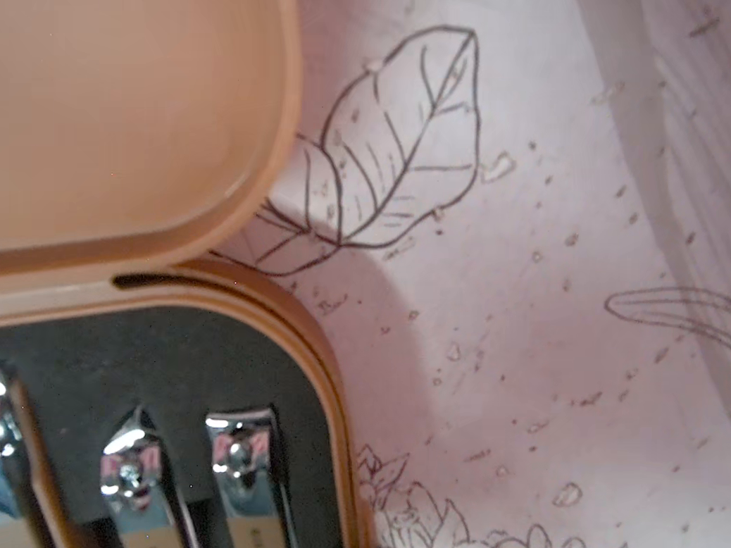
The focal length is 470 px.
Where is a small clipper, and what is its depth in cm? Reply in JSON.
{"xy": [250, 486], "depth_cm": 8.6}
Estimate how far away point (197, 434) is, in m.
0.085
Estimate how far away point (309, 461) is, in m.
0.088
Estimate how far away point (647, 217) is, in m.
0.094
